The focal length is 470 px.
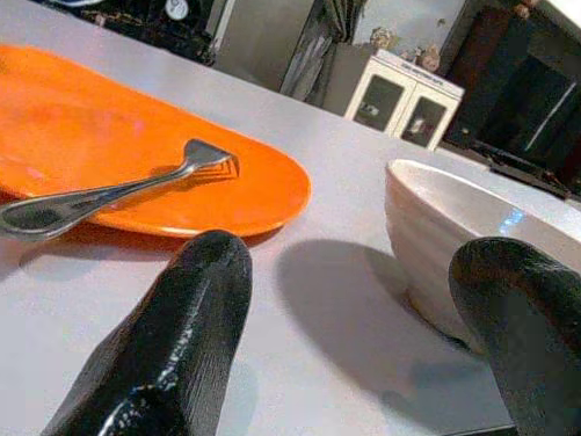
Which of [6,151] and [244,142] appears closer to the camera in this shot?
[6,151]

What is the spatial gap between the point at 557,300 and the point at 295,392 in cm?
11.2

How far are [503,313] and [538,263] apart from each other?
11 millimetres

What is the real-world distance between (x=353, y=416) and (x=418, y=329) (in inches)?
3.33

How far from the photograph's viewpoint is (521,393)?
0.254 ft

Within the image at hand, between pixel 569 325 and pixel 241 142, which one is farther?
pixel 241 142

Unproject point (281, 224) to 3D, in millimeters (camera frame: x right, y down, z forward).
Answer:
(-5, 3, 256)

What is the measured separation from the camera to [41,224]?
15.9 cm

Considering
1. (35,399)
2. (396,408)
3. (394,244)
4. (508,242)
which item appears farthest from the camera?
(394,244)

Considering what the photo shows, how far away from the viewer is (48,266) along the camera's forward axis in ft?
0.567

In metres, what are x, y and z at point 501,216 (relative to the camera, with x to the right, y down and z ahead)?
(0.148, -0.001, 0.319)

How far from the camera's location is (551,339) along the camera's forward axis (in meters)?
0.068

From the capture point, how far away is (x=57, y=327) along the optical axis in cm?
14.9

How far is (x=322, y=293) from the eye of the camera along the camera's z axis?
23.3cm

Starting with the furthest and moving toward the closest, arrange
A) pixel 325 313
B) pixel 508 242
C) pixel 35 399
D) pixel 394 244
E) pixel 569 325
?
pixel 394 244 → pixel 325 313 → pixel 35 399 → pixel 508 242 → pixel 569 325

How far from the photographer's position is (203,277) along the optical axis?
7.6 centimetres

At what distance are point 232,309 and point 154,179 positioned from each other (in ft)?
0.511

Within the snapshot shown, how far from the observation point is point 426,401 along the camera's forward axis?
0.186 metres

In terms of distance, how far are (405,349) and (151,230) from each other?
0.125 meters

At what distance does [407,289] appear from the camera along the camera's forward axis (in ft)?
0.885

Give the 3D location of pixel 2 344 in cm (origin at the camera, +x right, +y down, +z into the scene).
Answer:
(-8.1, 3.6, 13.6)

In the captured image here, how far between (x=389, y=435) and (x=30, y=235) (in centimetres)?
13.7

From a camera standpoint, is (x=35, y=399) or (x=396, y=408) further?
(x=396, y=408)
